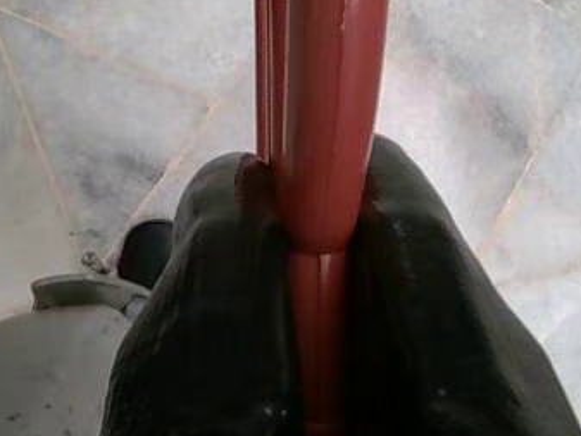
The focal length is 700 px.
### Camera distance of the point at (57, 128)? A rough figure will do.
about 0.61 metres

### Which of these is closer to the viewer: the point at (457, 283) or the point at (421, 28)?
the point at (457, 283)

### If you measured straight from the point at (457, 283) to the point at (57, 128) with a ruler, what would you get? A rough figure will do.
about 0.60 metres

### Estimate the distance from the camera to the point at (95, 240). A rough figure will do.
about 0.62 metres

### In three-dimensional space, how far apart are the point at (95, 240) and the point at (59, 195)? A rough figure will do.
about 0.05 metres

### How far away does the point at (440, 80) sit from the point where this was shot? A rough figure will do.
about 0.67 metres

